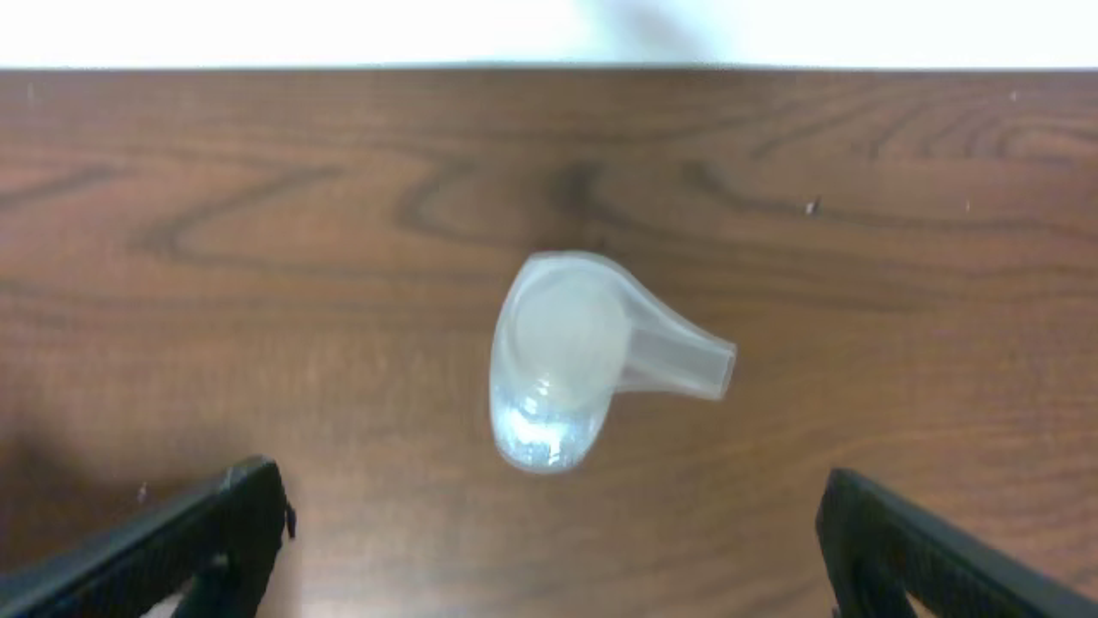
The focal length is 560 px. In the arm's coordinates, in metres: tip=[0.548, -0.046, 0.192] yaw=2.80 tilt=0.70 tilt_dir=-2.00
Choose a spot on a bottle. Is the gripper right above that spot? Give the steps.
Bottle: pixel (592, 342)
Going straight down, the gripper lands at: (516, 477)
Gap right in the picture: about 0.014 m
Gap up in the picture: about 0.037 m
Picture right, in the arm's axes = (cos(yaw), sin(yaw)) = (cos(2.80), sin(2.80)) = (-0.942, 0.335)
Picture up, in the arm's axes = (-sin(yaw), cos(yaw)) = (-0.335, -0.942)
Move = gap right * picture right + gap up * picture up = 0.014 * (-0.942, 0.335) + 0.037 * (-0.335, -0.942) = (-0.026, -0.030) m
Goal = tip + move = (0.548, -0.046) + (-0.026, -0.030) = (0.522, -0.076) m
Distance to move = sqrt((-0.026)^2 + (-0.030)^2) = 0.040 m
Lined up (within 0.02 m)? 0.040 >= 0.02, so no
